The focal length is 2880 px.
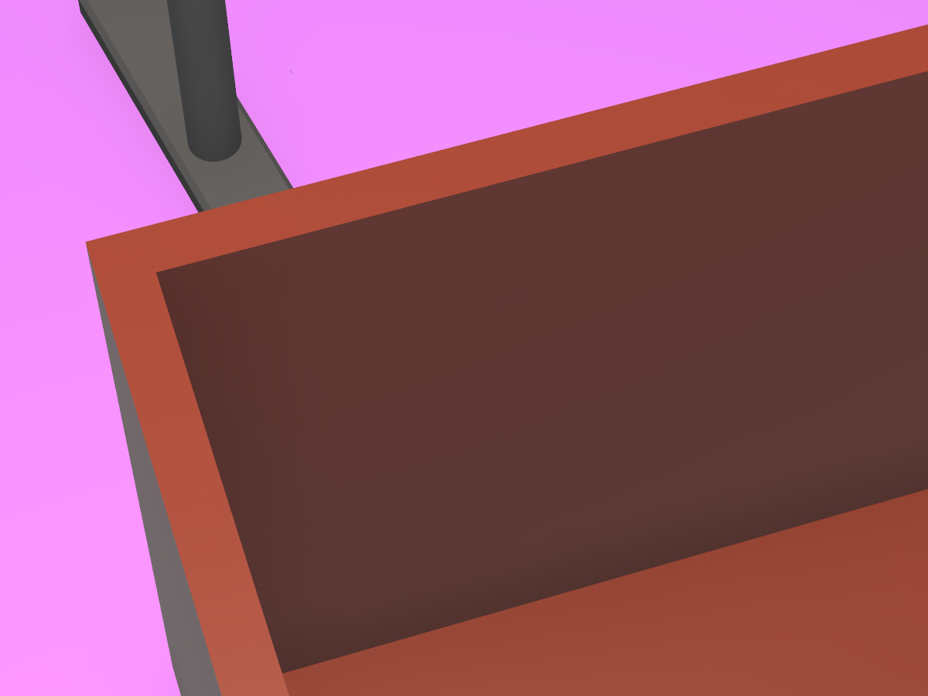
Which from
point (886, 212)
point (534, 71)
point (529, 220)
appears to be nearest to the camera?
point (529, 220)

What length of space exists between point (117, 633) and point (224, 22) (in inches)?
7.60

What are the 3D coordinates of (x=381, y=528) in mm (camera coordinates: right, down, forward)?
(-23, 51, 805)

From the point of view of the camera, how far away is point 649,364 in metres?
0.777

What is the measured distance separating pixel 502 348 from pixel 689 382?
6.9 centimetres

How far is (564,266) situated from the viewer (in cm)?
72.5

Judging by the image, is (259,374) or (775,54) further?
(775,54)

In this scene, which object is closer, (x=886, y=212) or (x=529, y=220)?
(x=529, y=220)

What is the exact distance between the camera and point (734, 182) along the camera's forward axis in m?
0.717

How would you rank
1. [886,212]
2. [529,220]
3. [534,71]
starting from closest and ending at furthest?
1. [529,220]
2. [886,212]
3. [534,71]

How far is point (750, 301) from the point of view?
2.514 ft

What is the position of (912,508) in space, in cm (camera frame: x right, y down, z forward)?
(13.8, 4.9, 88.6)

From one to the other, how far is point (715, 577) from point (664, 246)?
0.173 metres

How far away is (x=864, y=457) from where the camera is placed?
0.860 metres

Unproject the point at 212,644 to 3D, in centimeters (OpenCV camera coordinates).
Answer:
(-5.4, 6.4, 61.9)

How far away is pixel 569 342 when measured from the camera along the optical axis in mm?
755

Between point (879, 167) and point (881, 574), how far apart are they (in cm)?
18.3

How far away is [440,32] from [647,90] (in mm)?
75

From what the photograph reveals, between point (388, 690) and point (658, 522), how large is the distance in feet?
0.310

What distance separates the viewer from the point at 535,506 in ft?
2.696

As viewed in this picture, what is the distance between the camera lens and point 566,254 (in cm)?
72.1

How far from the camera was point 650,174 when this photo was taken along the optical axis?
2.307 ft

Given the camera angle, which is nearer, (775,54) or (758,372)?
(758,372)
